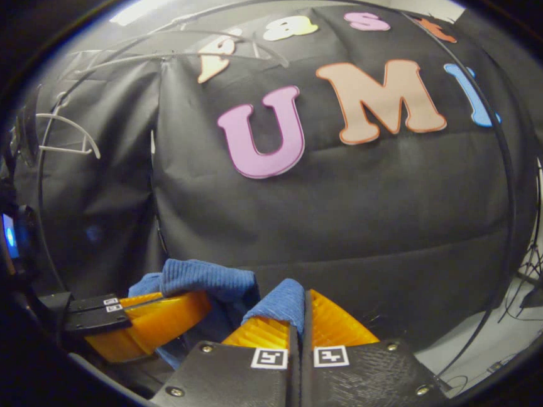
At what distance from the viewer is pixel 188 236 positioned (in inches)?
25.19

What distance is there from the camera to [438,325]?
382 mm

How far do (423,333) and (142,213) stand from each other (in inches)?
43.88

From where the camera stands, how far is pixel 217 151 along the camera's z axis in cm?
65.3

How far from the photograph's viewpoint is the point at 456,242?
0.379 meters

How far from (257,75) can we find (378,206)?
63.8 centimetres

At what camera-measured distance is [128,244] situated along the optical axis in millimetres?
548

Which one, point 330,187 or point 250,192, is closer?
point 330,187

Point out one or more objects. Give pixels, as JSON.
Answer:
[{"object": "curved black pole", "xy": [509, 184]}, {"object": "garment", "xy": [207, 277]}, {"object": "white hanger", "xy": [65, 135]}]

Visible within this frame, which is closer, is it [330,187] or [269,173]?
[330,187]

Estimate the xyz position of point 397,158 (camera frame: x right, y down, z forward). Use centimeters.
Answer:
(33.8, -14.4, 45.7)

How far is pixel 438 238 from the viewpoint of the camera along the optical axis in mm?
403

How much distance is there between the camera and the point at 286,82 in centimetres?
54.1

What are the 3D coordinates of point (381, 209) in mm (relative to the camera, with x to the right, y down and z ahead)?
(288, 16, 474)

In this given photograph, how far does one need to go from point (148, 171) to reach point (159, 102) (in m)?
0.387

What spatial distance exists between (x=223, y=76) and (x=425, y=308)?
3.878 feet

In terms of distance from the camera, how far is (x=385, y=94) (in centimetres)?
42.8
